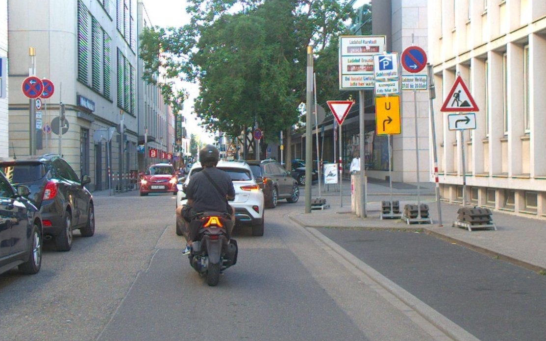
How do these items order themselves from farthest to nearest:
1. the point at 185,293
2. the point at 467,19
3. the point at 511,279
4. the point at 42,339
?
the point at 467,19 → the point at 511,279 → the point at 185,293 → the point at 42,339

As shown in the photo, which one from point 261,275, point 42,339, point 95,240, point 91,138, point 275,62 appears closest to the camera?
point 42,339

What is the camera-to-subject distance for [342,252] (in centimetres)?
1363

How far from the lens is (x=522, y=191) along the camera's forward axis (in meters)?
18.5

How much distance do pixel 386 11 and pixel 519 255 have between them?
35.5 m

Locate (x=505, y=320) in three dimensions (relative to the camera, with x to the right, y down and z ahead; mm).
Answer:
(2218, 1367, 7611)

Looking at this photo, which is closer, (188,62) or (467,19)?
(467,19)

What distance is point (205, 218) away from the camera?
981 cm

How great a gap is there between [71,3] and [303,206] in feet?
62.7

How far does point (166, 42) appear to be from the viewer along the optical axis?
4142cm

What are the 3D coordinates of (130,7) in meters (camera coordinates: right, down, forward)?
(-12.26, -13.41, 67.62)

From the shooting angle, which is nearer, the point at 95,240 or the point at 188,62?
the point at 95,240

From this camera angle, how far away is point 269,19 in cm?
4259

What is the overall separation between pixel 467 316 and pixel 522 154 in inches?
451

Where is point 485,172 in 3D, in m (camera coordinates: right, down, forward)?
(5.59, 0.04, 20.92)

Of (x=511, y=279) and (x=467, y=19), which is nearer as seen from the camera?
(x=511, y=279)

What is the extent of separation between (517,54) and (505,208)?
11.8 feet

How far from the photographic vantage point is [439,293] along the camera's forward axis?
917 centimetres

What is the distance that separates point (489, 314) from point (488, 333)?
2.57 feet

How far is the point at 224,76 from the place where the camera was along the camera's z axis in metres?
37.9

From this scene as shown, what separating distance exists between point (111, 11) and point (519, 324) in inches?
1988

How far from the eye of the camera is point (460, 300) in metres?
8.82

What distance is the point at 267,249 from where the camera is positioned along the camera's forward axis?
1394cm
